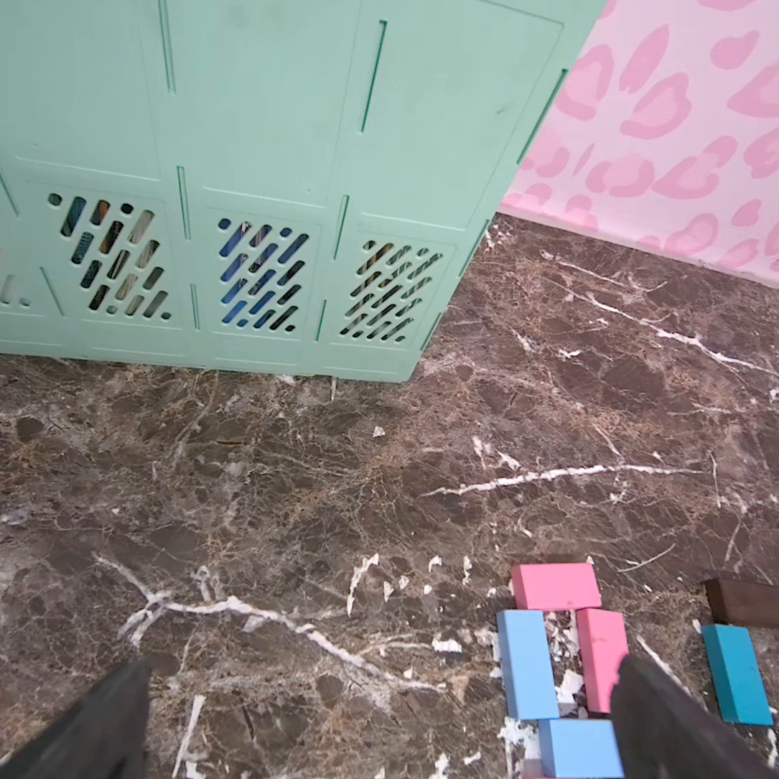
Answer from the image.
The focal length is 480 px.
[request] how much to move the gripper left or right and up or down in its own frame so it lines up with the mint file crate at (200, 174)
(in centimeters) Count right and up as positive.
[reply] [-8.8, 7.8]
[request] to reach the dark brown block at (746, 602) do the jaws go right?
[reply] Yes.
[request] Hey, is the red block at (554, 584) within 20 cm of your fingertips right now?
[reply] No.
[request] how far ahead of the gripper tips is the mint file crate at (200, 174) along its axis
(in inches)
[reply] 7.7
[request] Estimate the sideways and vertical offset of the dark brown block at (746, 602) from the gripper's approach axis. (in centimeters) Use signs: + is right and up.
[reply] [29.3, -21.6]
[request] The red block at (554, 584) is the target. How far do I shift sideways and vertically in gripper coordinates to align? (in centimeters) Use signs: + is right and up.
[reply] [12.1, -16.9]
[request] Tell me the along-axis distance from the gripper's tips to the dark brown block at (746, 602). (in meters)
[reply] 0.219
